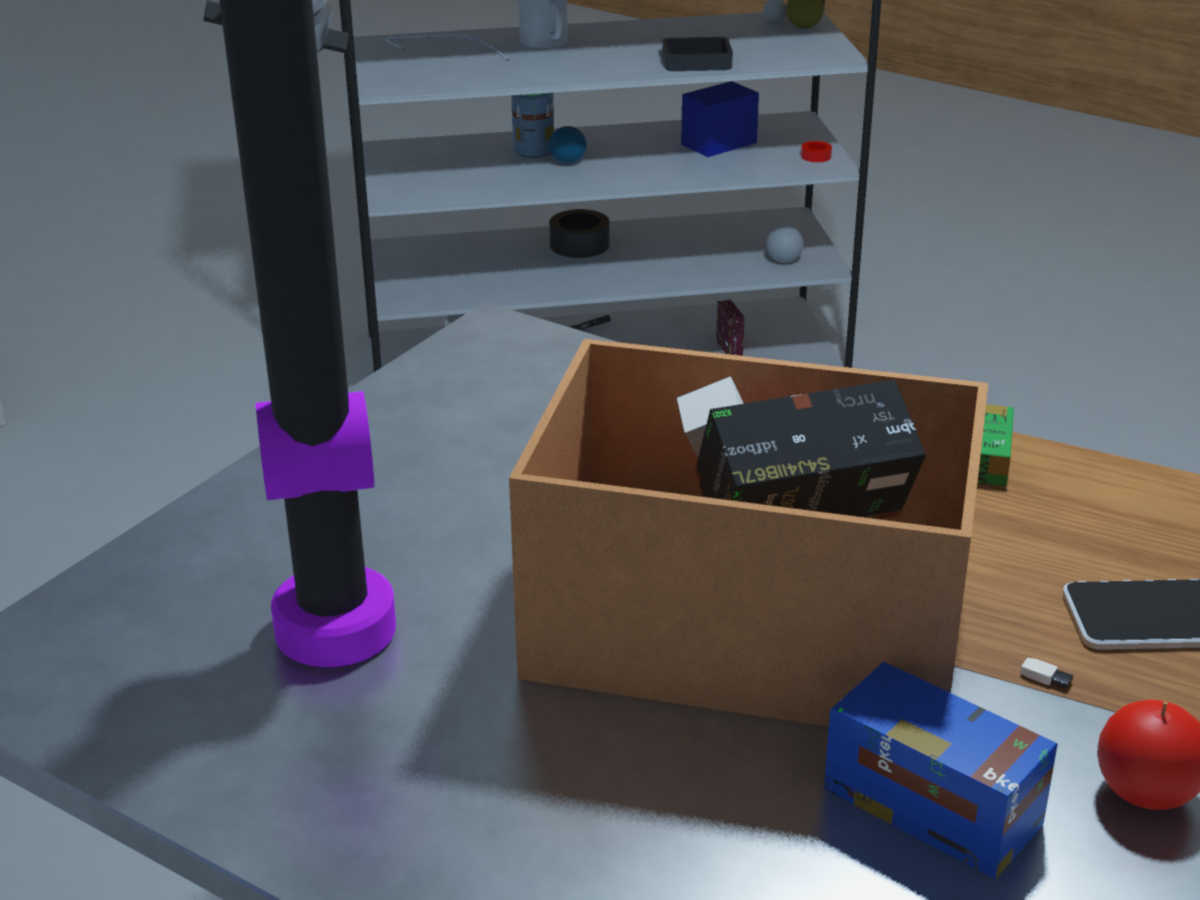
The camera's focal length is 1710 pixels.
Find the real distance, not the image one, between the box at pixel (815,452) and the USB stick at pixel (1045,673). Give it in meters. Leave out the unit.
0.24
Give me the depth of the spot at (931,479). Give it in meters. Leave out the unit.
1.28
Estimate the distance that separates the spot at (672,547) and the spot at (931,479). Give it in meters. Leave out the unit.
0.25
Under 0.51 m from the camera, the box at pixel (815,452)? True or false?
False
How far does the camera sit from the USB stick at pixel (1045,673) (meters)? Leave out the unit.
1.21
What is the depth value of the spot at (672,547) (meters)? Leave out the unit.
1.13
I need to know if the spot at (899,675) is closer than 2.6 m to the camera. True or false?
True
how far away is the spot at (379,437) from the camera in this shot
Give it in meters. Leave out the unit.
1.50
